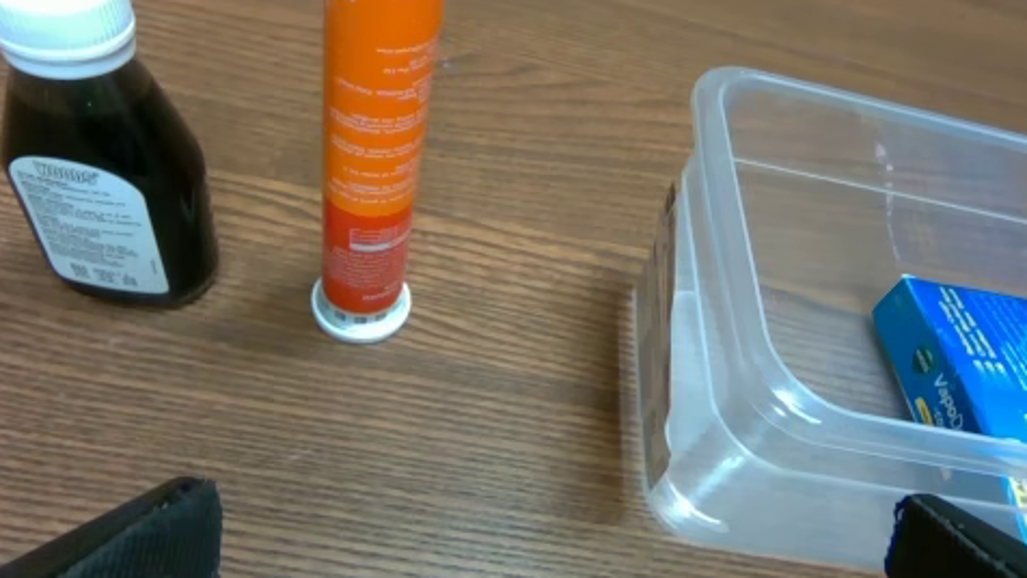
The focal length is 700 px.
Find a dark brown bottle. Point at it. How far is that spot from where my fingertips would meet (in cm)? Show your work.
Where the fingertips would meet: at (546, 519), depth ≈ 9.5 cm
Dark brown bottle: at (102, 160), depth ≈ 18.3 cm
Ahead = object depth - fingertip depth = 18.3 - 9.5 = 8.8 cm
Right of the fingertips ≈ -11.8 cm
Down from the fingertips ≈ -6.3 cm
Total distance = √(ahead² + right² + down²) = √(8.8² + (-11.8)² + (-6.3)²) = 16.0 cm
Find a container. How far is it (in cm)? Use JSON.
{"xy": [844, 190], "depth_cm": 25.7}
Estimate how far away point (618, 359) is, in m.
0.266
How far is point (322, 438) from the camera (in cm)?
21.9
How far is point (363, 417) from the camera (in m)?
0.227
